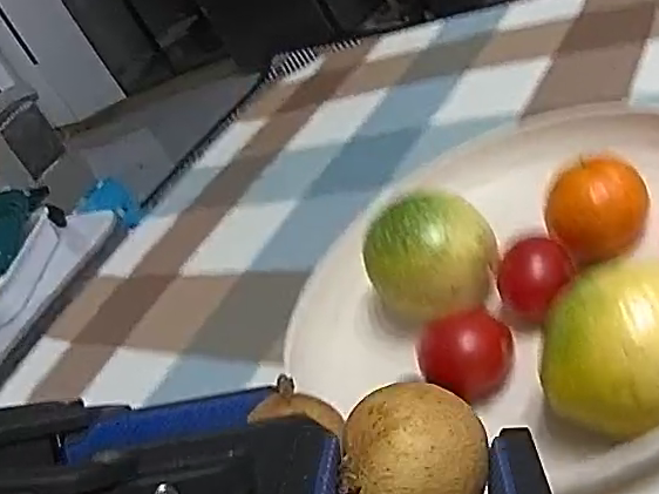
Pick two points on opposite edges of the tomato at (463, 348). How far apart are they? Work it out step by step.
True size ~ 3.1 cm
Edges: (424, 328), (507, 372)
Size in the image = sqrt((507 - 424)**2 + (372 - 328)**2) = 94 px
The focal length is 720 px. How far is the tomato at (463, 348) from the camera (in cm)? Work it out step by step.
Depth = focal length * true size / size in the image = 720 * 3.1 / 94 = 23.7 cm
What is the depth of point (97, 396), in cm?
37.2
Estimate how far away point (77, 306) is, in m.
0.479
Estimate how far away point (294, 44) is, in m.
2.459
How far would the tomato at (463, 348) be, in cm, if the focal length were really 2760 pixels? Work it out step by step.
Depth = focal length * true size / size in the image = 2760 * 3.1 / 94 = 91.0 cm
